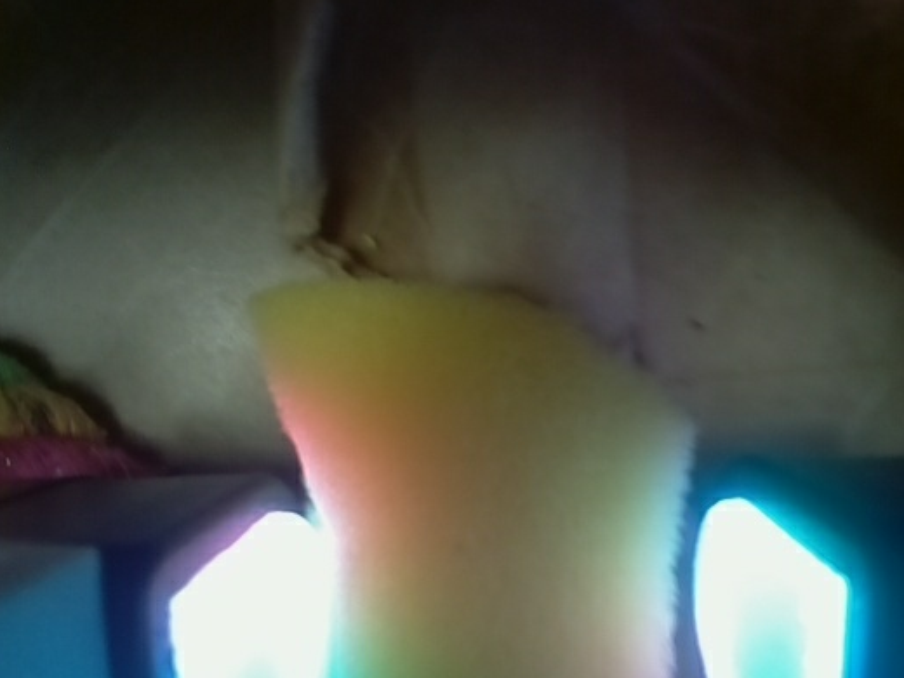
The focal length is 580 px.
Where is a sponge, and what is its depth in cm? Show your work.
Position in the image: (484, 459)
Edges: (313, 498), (684, 498)
Apparent size = 684 - 313 = 371 px
Actual size ≈ 5.2 cm
Depth = focal length · actual size / apparent size = 580 · 5.2 / 371 = 8.1 cm
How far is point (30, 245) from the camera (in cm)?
7.3
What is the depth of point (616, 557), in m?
0.080
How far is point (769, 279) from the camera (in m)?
0.081
